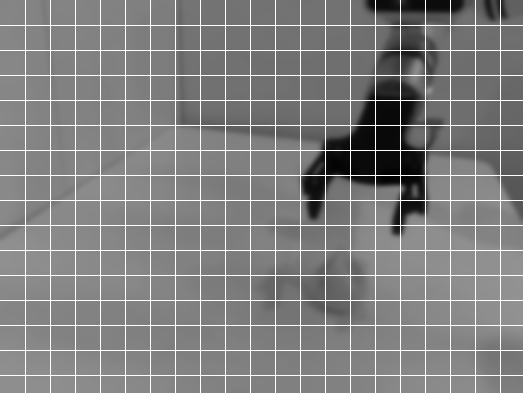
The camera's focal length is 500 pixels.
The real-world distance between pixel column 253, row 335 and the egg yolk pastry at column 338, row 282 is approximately 9.2 centimeters.
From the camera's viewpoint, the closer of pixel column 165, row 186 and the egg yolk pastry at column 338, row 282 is the egg yolk pastry at column 338, row 282.
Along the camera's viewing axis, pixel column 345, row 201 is 70.3 centimeters out.
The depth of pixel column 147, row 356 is 40.0 centimeters.
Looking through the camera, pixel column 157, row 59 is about 86.0 centimeters away.
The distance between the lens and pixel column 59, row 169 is 63.8 centimeters.
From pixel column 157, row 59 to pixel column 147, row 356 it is 59.3 centimeters.
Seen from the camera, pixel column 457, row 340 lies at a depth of 44.1 centimeters.
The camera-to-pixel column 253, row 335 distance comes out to 43.0 centimeters.
